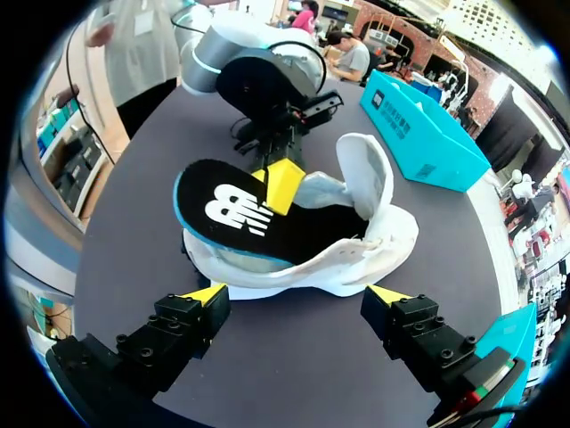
At what distance from the camera does the insole seen at 236,215 appear? Reply in plain English.
The scene depth at the insole seen at 236,215 is 119mm.
If I'm looking through this camera, how far away is the shoe seen at 374,236? Reply in plain English.
From where the picture was taken, the shoe seen at 374,236 is about 163mm away.
Where along the depth axis is pixel 208,333, counting from the camera? Reply in plain English.
Looking through the camera, pixel 208,333 is about 79mm away.
